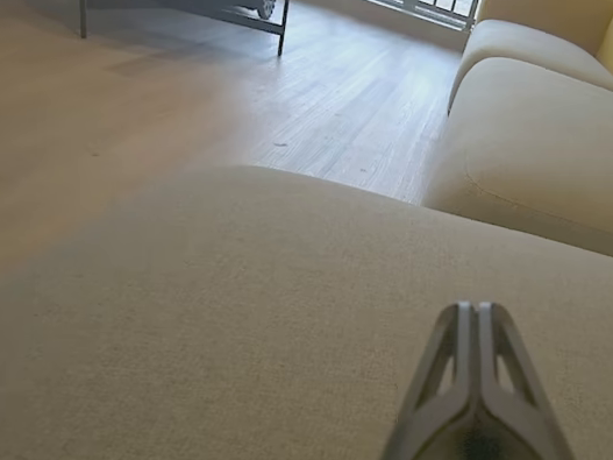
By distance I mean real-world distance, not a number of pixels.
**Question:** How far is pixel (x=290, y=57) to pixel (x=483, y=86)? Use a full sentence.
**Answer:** The distance of pixel (x=290, y=57) from pixel (x=483, y=86) is about 1259 mm.

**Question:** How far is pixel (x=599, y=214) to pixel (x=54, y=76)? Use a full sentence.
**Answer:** The distance of pixel (x=599, y=214) from pixel (x=54, y=76) is about 1454 mm.

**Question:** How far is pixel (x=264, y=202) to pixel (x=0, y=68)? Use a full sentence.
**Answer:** The distance of pixel (x=264, y=202) from pixel (x=0, y=68) is about 1423 mm.

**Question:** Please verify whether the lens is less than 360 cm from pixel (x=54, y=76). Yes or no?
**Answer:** yes

